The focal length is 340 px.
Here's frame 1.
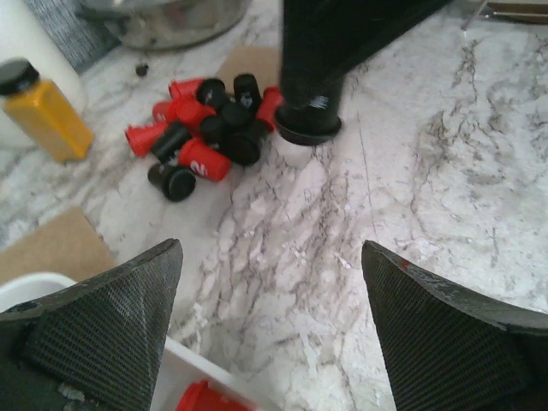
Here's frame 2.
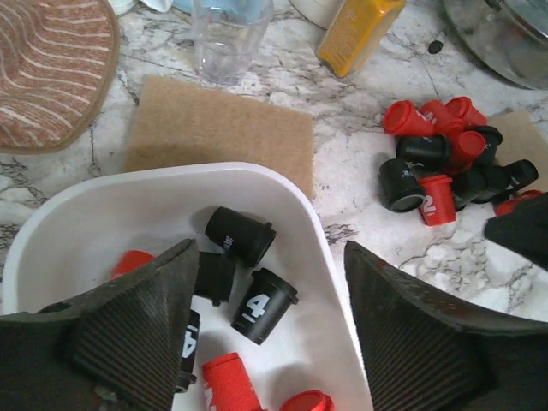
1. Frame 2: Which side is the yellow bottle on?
right
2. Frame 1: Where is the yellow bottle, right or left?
left
